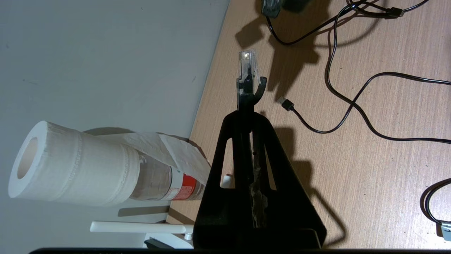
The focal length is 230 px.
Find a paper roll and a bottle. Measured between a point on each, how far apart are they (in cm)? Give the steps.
Paper roll: pixel (75, 168), depth ≈ 22.7 cm
Bottle: pixel (163, 184), depth ≈ 32.8 cm
Gap in the image plane ≈ 7.2 cm
Depth gap = 32.8 - 22.7 = 10.1 cm
Total distance = √(gap in the image plane² + depth gap²) = √(7.2² + 10.1²) = 12.4 cm
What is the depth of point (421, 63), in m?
0.315
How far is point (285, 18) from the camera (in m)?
0.462
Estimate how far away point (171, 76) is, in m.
0.451
